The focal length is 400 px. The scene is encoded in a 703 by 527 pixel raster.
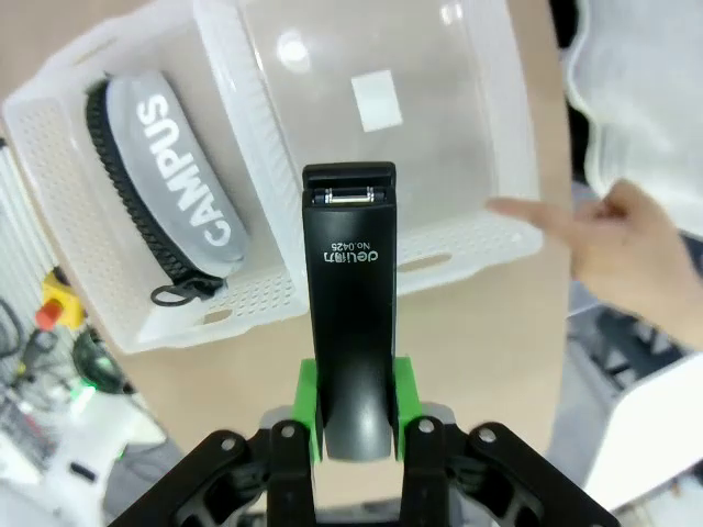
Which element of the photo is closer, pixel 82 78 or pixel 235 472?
pixel 235 472

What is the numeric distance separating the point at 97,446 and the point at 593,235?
772 mm

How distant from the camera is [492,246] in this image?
34.4 cm

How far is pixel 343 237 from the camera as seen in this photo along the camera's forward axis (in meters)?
0.104

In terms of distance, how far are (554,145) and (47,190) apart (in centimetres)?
49.4

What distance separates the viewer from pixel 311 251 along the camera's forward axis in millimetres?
107

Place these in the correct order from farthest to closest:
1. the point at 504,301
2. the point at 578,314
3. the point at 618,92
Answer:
the point at 578,314, the point at 504,301, the point at 618,92

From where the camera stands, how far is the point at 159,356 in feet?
1.507

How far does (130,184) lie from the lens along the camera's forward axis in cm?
26.0

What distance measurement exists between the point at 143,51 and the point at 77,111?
99 millimetres

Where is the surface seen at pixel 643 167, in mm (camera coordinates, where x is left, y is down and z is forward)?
(-318, -116, 351)

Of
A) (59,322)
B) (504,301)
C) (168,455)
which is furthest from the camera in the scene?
(168,455)

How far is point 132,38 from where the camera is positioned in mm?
254

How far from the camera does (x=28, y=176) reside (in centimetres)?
27.0

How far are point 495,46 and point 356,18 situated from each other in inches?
4.71

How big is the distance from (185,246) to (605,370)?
169.5 cm

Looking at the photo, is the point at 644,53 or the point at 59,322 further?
the point at 59,322

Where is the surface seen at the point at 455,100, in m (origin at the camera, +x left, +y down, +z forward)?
(-0.089, -0.155, 0.330)

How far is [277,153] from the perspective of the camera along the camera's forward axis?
0.331m

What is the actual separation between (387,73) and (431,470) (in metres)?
0.320

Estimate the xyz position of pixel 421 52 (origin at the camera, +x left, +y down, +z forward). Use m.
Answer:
(-0.057, -0.192, 0.309)

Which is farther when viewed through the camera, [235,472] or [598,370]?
[598,370]

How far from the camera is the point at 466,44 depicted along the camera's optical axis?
305 millimetres
